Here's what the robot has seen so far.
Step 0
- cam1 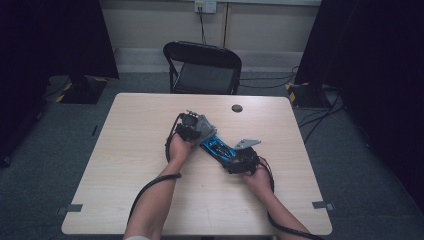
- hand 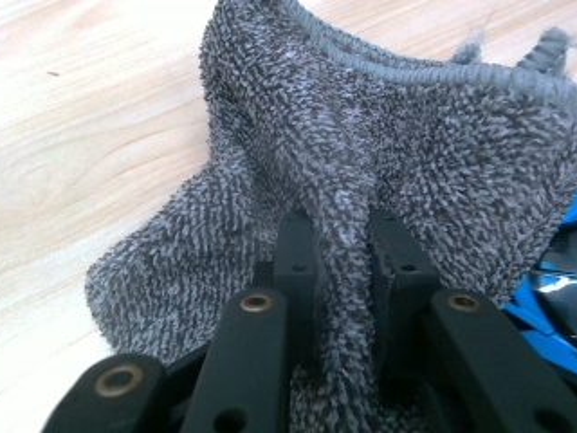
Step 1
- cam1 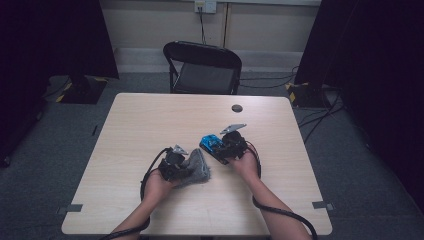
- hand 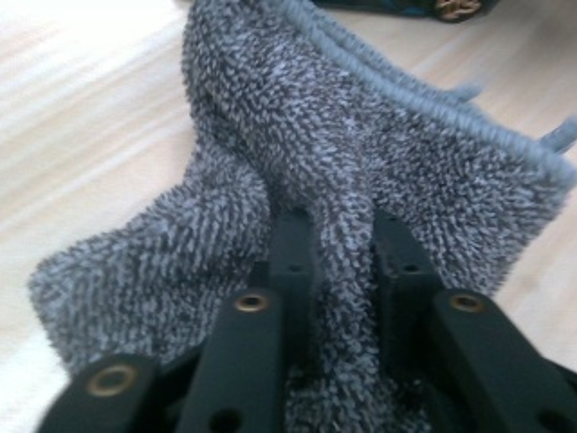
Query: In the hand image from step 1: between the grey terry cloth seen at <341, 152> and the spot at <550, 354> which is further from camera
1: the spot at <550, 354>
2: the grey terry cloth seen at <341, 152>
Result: 1
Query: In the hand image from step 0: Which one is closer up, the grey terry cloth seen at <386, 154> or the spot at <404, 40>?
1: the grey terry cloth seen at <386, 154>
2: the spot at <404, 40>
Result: 1
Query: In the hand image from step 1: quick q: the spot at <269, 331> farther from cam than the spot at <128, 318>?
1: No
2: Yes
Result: 1
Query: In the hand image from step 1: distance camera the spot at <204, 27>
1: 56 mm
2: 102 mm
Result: 2
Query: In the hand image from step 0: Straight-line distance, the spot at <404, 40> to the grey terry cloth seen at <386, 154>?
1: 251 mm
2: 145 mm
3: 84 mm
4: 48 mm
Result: 3
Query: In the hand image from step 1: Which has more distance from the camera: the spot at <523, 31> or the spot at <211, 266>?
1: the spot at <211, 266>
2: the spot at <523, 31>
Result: 2
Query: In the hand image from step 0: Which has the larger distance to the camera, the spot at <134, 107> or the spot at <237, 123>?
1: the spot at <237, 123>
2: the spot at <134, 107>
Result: 2
